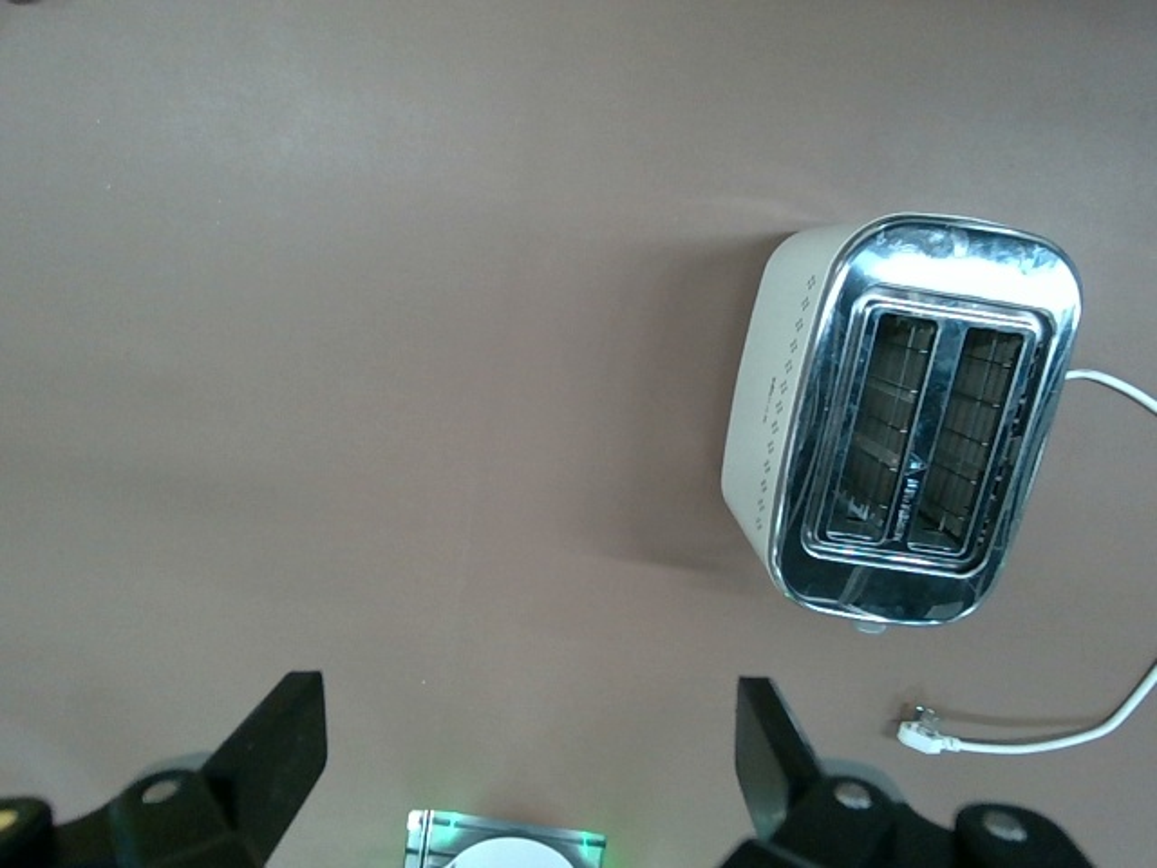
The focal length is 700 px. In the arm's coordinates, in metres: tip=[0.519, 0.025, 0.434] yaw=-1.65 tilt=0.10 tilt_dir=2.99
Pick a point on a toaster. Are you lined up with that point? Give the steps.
Toaster: pixel (913, 445)
Going straight down, the gripper lands at: (568, 399)
Error right in the image: about 0.212 m
Error up in the image: about -0.002 m
Image right, in the arm's axes = (cos(yaw), sin(yaw)) = (cos(-1.65), sin(-1.65)) = (-0.079, -0.997)
Image up, in the arm's axes = (-sin(yaw), cos(yaw)) = (0.997, -0.079)
Move = error right * image right + error up * image up = 0.212 * (-0.079, -0.997) + (-0.002) * (0.997, -0.079) = (-0.019, -0.211) m
New position = tip + move = (0.519, 0.025) + (-0.019, -0.211) = (0.500, -0.186) m
Length of the move = sqrt((-0.019)^2 + (-0.211)^2) = 0.212 m
Lined up (within 0.02 m)? 0.212 >= 0.02, so no
